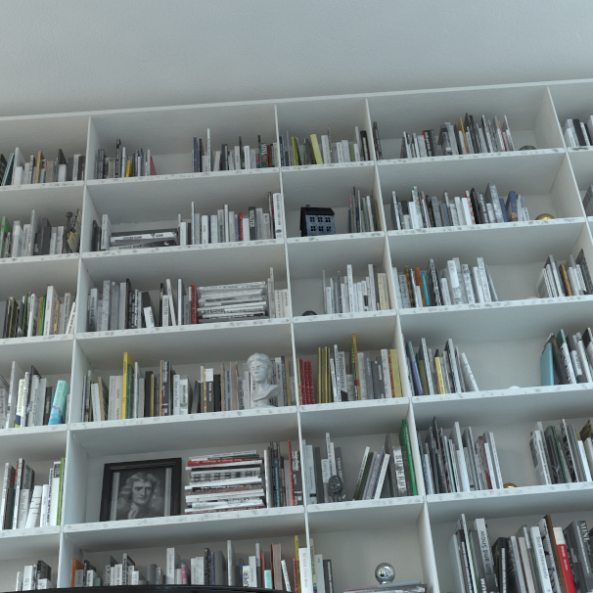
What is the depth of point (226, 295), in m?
3.662
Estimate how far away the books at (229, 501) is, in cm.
323.6
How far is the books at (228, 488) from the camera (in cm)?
324.6
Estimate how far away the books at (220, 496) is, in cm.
324.0
